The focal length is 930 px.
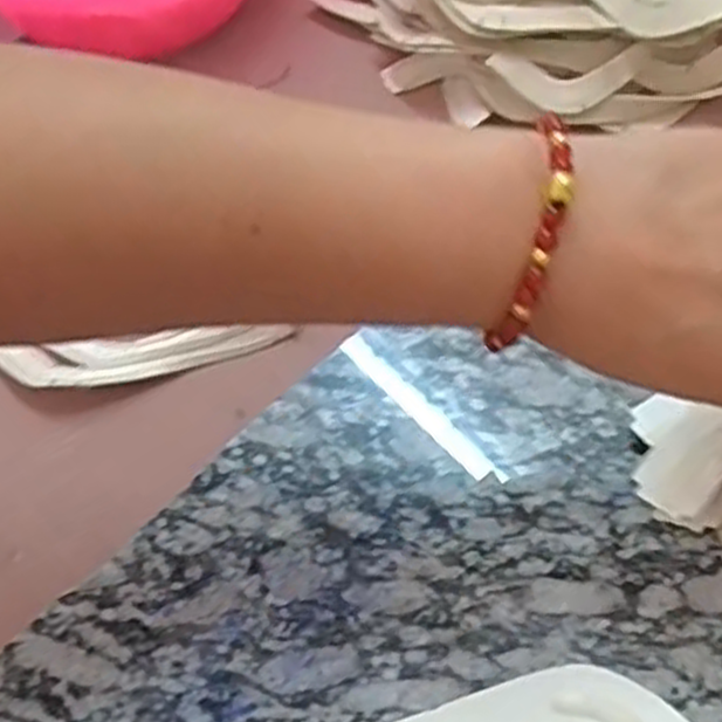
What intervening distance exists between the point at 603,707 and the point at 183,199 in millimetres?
222

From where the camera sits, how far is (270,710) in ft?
1.08

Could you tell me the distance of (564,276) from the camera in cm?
25.4

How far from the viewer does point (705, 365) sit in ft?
0.84

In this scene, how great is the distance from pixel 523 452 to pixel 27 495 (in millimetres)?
225

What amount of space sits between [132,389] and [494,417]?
0.564ft

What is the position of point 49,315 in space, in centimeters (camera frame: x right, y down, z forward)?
(-8.4, -1.1, 26.1)

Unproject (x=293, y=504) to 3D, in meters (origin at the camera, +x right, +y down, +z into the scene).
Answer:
(-0.027, 0.058, 0.370)

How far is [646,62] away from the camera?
494mm

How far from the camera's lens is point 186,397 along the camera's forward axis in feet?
1.46

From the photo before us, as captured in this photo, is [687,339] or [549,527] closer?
[687,339]

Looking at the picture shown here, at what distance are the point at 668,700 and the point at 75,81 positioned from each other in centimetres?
27.3

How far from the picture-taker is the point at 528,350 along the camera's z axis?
39.5 centimetres

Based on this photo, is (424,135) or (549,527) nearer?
(424,135)

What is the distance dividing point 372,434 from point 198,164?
0.17m

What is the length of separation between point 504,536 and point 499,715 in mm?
68

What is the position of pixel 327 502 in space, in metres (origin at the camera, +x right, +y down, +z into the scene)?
(-0.013, 0.057, 0.369)

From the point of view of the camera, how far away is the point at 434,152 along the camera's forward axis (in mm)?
246

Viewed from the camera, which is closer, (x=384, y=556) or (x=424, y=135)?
(x=424, y=135)

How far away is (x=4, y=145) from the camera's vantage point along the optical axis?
228 millimetres

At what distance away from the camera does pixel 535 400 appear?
0.38 m
